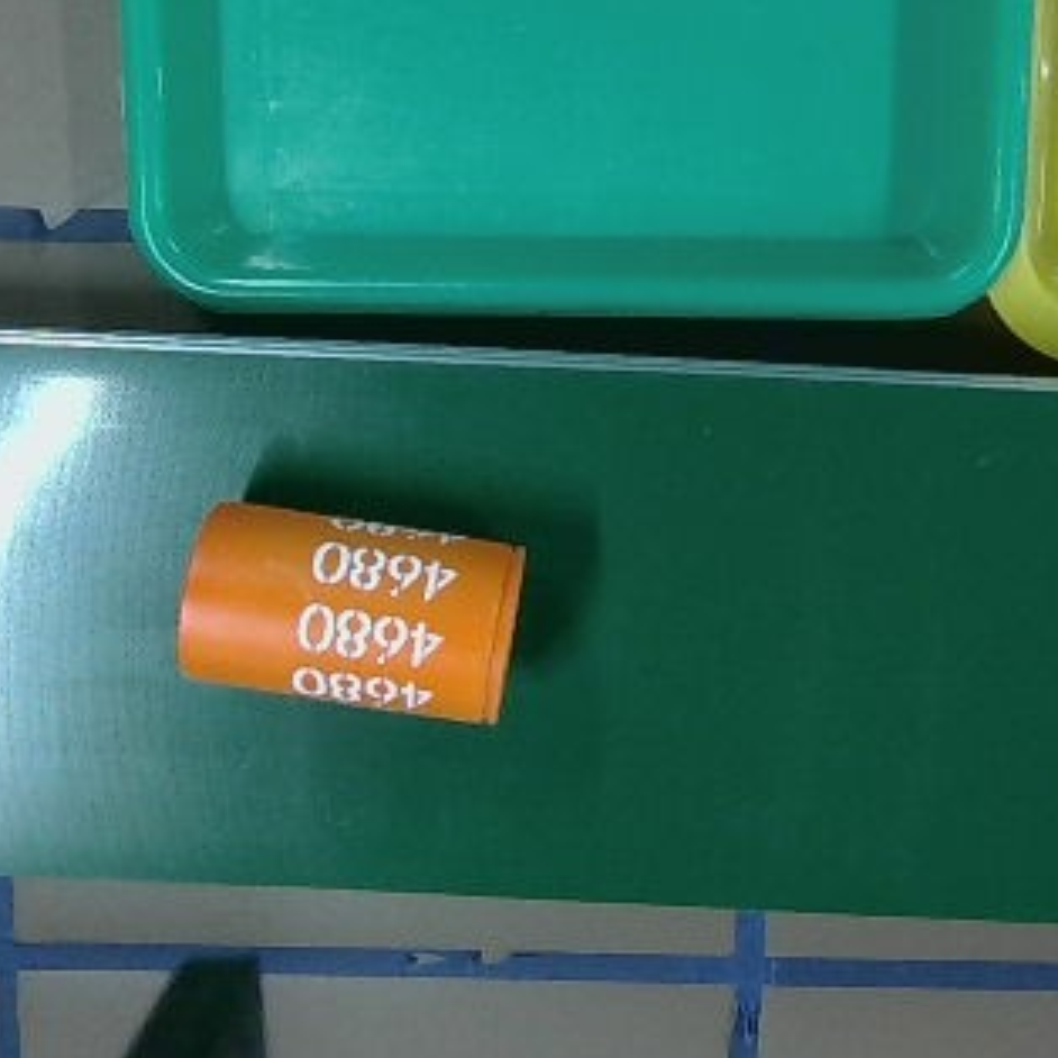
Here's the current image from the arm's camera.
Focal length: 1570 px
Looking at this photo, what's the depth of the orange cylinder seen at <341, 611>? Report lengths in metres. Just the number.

0.388

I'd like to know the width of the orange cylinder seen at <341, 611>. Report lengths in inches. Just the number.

1.8

